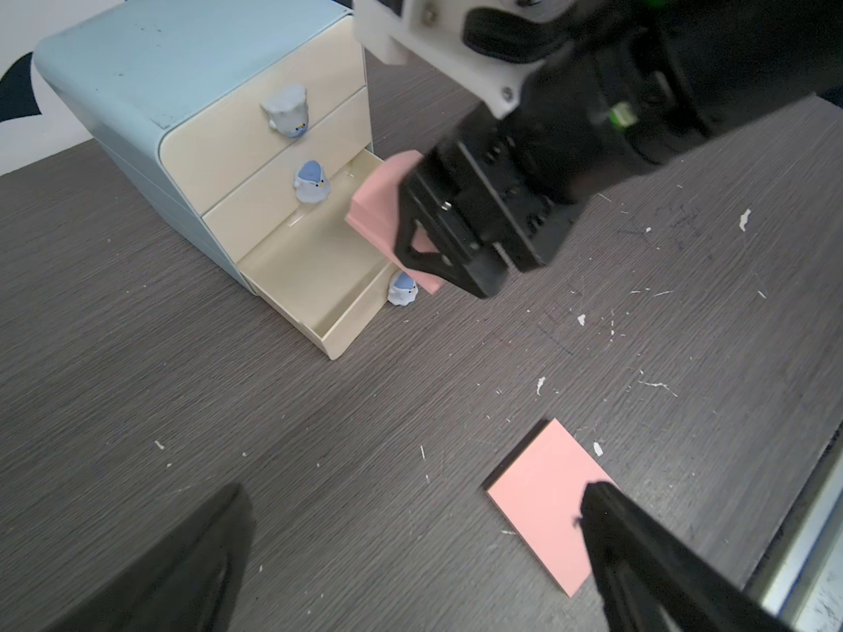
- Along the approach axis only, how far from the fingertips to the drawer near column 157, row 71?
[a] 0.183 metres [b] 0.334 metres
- a
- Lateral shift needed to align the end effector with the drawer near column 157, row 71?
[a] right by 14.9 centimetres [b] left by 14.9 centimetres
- b
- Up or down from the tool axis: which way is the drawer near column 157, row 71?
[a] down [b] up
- b
